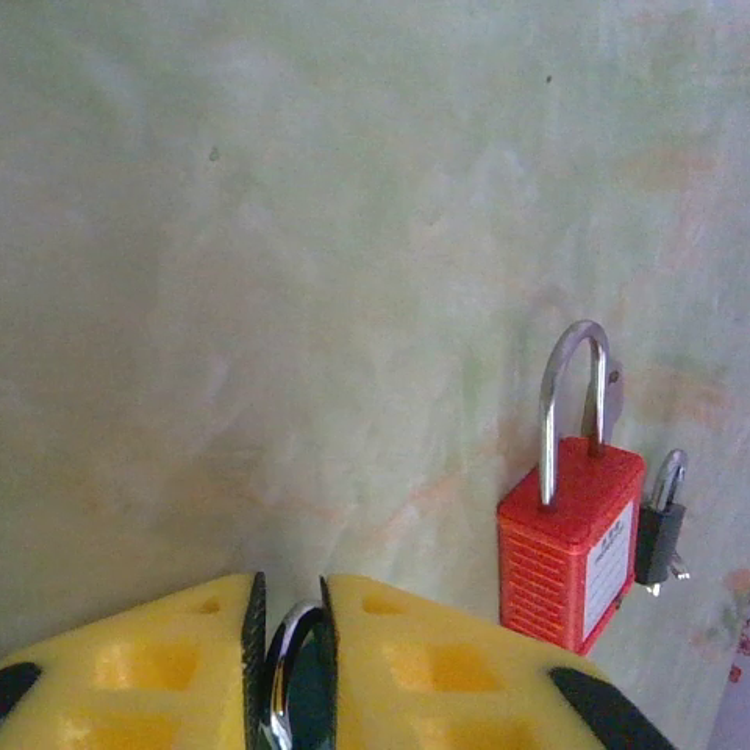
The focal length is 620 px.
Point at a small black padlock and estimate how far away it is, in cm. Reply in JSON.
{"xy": [661, 516], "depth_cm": 22.3}
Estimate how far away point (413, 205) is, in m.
0.102
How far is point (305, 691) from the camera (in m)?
0.093
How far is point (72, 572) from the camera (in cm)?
7.3
